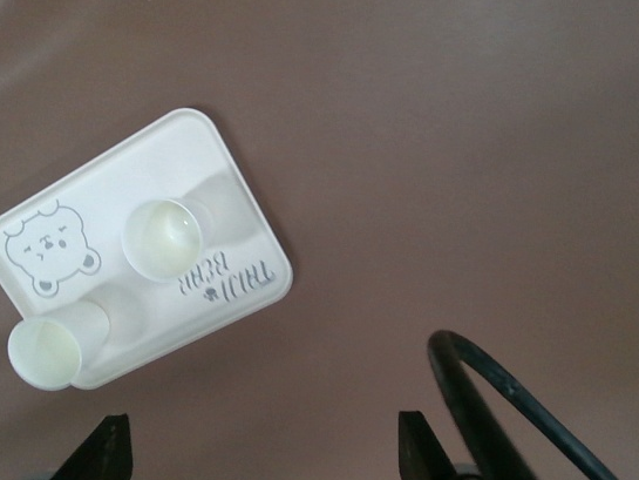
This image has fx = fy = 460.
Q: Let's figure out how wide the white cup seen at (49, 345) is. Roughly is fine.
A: Looks like 7cm.
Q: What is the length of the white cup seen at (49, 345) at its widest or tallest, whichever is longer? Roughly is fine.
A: Around 10cm long.
